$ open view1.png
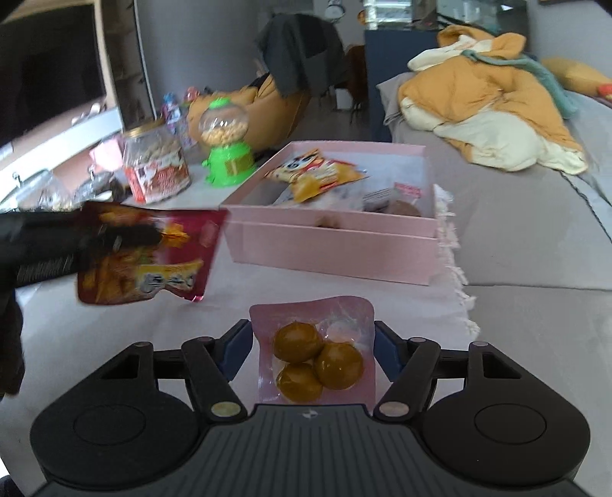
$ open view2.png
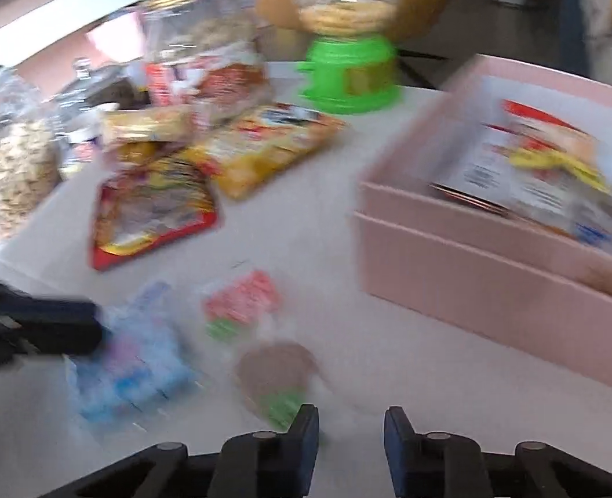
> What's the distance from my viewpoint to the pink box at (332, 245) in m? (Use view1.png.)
Somewhere near 0.245 meters.
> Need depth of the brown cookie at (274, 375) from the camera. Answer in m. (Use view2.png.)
0.195 meters from the camera.
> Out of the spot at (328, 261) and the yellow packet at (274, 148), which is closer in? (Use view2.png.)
The closer one is the spot at (328, 261).
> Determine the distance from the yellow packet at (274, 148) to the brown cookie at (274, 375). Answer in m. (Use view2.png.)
Somewhere around 0.177 meters.
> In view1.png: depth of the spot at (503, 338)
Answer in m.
Depth: 0.275 meters.
